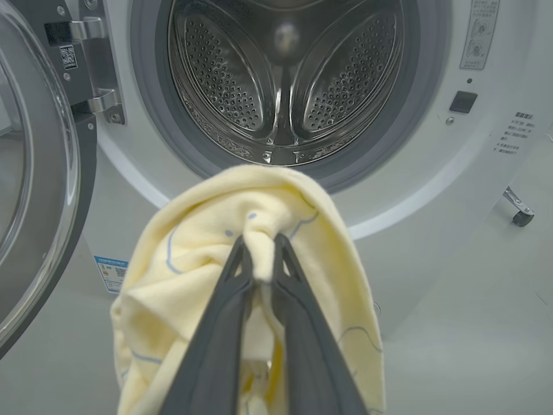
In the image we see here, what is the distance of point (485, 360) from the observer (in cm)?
56.5

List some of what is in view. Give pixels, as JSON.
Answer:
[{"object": "cream-yellow garment", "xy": [238, 230]}]

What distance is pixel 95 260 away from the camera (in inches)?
18.69

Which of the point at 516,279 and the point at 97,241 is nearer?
the point at 97,241

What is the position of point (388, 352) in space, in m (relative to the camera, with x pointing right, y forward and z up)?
(0.212, 0.552, -0.276)

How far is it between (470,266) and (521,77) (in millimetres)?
645

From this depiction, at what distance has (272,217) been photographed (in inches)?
4.18

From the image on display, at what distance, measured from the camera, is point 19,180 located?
8.35 inches

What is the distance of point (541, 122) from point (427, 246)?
19.2 centimetres

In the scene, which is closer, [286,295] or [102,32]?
[286,295]

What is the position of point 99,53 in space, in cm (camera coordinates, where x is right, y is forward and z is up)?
(-18.0, 27.0, 15.6)

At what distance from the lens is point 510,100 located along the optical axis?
28.0 cm

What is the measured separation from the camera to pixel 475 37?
0.854ft

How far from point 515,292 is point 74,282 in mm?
1033

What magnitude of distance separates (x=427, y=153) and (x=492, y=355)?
0.500 meters

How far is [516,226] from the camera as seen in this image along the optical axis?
0.951 meters

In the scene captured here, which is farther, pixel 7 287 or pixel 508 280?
pixel 508 280

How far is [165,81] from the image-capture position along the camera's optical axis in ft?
0.996
